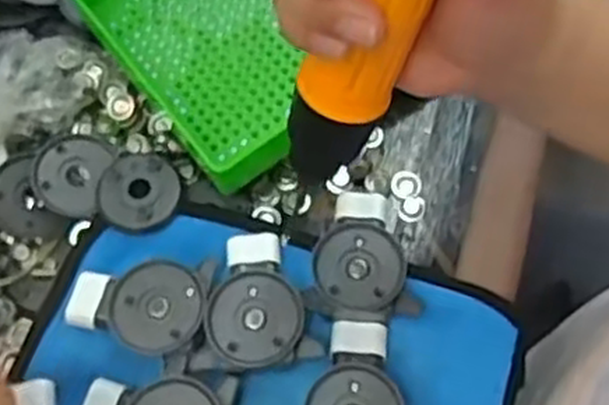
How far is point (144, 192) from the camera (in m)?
0.42
